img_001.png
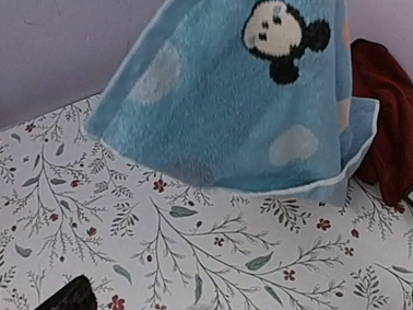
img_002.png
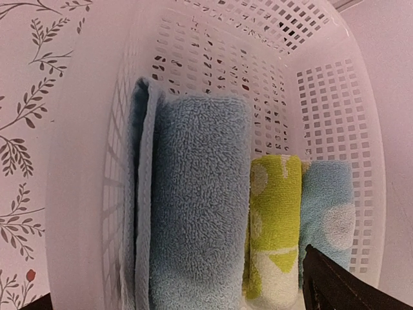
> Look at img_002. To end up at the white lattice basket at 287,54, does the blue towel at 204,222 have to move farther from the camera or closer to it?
Farther.
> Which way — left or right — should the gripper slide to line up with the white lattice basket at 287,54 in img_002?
Right.
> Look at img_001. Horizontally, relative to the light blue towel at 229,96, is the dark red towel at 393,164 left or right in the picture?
Right.
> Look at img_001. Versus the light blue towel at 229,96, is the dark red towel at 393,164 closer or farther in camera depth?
Farther.
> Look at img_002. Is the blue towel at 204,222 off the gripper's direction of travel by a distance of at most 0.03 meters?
Yep.
